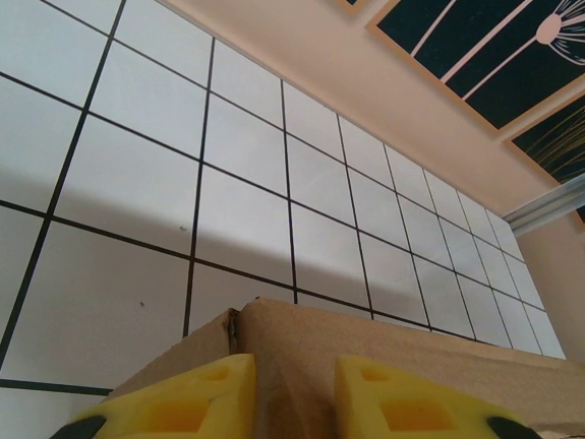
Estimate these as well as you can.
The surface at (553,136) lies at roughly 0.703m from the camera.
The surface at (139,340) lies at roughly 0.248m from the camera.
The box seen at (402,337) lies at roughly 0.155m from the camera.
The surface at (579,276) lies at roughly 0.768m from the camera.
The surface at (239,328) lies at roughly 0.115m from the camera.
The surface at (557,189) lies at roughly 0.824m from the camera.
